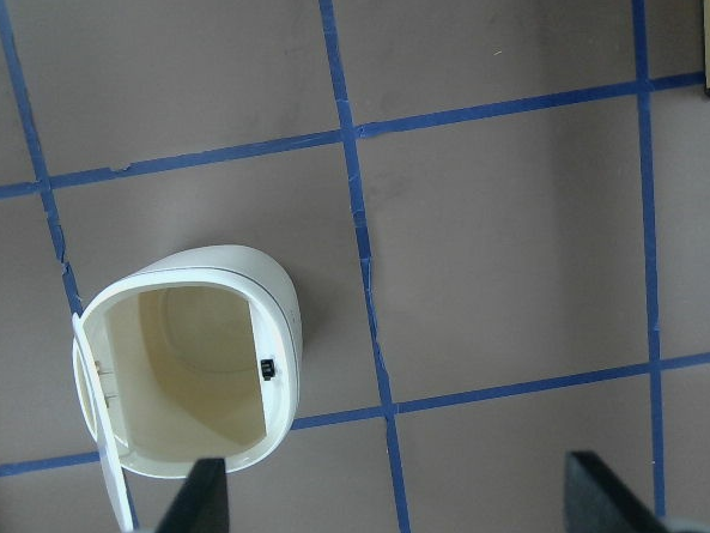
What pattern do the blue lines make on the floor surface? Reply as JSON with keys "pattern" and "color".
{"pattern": "grid", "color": "blue"}
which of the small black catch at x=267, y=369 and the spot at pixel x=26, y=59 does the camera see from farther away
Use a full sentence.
Ranking the small black catch at x=267, y=369 and the spot at pixel x=26, y=59 by depth, the farther comes out as the spot at pixel x=26, y=59.
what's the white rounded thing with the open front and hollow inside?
an open container with a hinged door
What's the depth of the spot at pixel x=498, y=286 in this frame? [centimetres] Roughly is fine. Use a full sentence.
Along the camera's viewing axis, the spot at pixel x=498, y=286 is 47 cm out.
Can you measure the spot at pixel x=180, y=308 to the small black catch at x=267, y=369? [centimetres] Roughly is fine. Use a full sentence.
Going straight from the spot at pixel x=180, y=308 to the small black catch at x=267, y=369 covers 16 cm.
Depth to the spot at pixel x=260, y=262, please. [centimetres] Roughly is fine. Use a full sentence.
The distance between the camera and the spot at pixel x=260, y=262 comes out to 40 cm.
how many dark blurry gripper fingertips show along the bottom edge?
two
